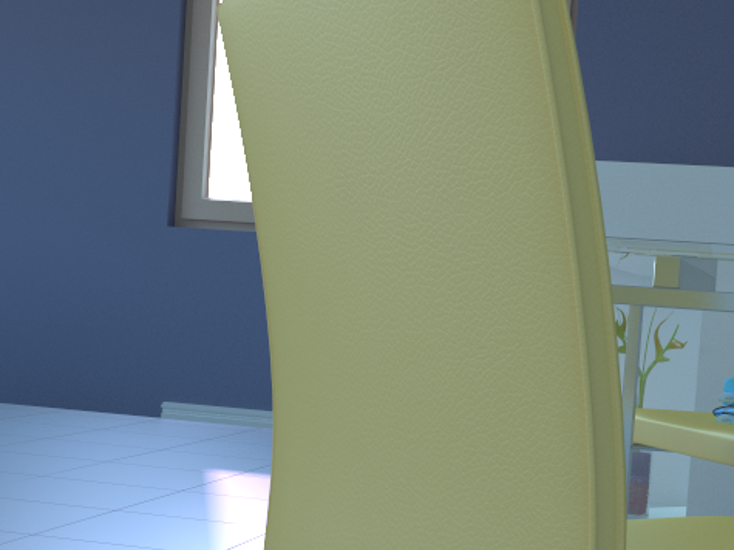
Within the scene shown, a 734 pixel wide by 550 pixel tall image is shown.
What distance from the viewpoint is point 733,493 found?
2.44m

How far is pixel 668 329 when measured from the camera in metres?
2.83

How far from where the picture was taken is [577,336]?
545mm

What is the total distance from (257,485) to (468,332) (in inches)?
121

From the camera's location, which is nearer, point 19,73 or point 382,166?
point 382,166

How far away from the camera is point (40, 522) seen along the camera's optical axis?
2.90 meters

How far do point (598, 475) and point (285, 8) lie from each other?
29 cm

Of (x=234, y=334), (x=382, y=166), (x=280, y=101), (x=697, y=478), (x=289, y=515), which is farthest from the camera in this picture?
(x=234, y=334)

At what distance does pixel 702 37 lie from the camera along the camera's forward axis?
4.63 metres

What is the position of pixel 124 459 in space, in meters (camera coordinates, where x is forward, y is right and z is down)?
(3.96, -0.69, 0.53)

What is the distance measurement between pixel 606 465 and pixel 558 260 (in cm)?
9

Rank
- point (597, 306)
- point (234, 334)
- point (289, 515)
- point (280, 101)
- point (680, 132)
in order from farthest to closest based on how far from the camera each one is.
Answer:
1. point (234, 334)
2. point (680, 132)
3. point (289, 515)
4. point (280, 101)
5. point (597, 306)

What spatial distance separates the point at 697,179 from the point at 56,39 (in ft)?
11.2

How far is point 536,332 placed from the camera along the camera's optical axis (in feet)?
1.84

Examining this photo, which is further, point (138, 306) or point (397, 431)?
point (138, 306)

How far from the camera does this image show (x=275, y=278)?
0.80 m

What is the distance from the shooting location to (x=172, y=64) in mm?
5189

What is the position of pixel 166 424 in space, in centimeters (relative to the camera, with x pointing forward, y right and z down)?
(497, -72, 54)

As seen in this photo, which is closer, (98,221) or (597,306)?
(597,306)

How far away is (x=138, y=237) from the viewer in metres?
5.21

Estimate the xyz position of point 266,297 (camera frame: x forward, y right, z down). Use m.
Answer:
(0.86, -0.06, 0.01)

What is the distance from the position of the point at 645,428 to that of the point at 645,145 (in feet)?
9.43

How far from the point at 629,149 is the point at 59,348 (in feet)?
7.43
